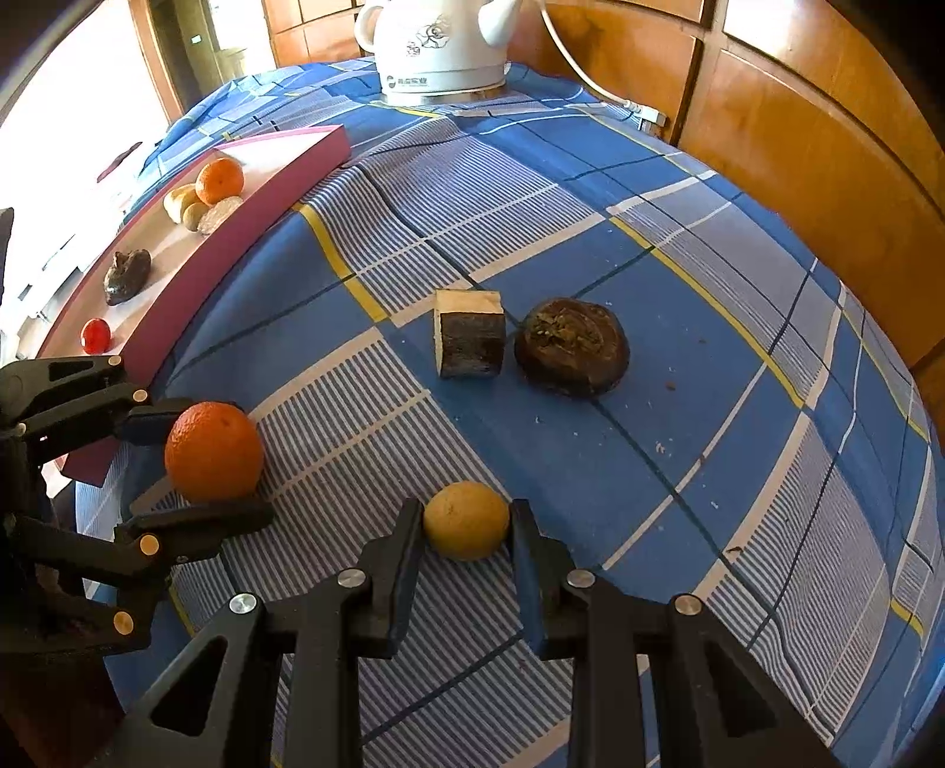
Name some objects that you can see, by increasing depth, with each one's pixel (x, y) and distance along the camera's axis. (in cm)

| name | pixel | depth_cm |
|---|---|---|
| wooden block | [469, 330] | 12.0 |
| dark purple fruit | [568, 346] | 12.7 |

